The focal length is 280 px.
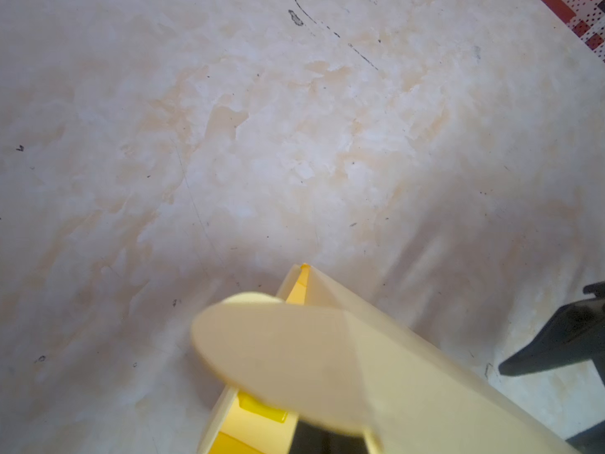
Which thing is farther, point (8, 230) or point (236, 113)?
point (236, 113)

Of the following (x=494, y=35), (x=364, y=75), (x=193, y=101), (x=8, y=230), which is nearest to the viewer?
(x=8, y=230)

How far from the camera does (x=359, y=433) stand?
0.231ft

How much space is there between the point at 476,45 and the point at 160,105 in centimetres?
37.8

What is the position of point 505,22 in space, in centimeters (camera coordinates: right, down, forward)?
(28.6, -27.0, 37.5)

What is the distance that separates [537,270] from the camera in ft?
0.862

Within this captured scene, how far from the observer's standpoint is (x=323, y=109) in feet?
0.908

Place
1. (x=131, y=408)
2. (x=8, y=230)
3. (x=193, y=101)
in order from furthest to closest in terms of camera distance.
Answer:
(x=193, y=101) > (x=8, y=230) > (x=131, y=408)

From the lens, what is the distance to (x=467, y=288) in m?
0.244

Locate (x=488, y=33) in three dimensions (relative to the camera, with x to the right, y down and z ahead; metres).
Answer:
(0.251, -0.243, 0.360)

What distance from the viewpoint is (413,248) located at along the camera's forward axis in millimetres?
248

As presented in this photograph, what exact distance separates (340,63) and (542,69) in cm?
29.8

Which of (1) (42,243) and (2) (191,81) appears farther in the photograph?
(2) (191,81)

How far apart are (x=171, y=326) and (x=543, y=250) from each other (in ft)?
1.152

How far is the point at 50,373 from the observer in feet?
0.605

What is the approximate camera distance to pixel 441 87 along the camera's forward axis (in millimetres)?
314

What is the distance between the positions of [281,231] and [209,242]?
0.055m

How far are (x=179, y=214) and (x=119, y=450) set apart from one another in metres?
0.143

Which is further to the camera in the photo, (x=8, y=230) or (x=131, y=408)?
(x=8, y=230)

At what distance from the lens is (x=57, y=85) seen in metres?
0.241

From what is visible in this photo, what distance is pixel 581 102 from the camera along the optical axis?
1.164 ft

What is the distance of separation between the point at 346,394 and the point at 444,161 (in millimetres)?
266

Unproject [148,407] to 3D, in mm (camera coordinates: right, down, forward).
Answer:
(-96, 107, 186)
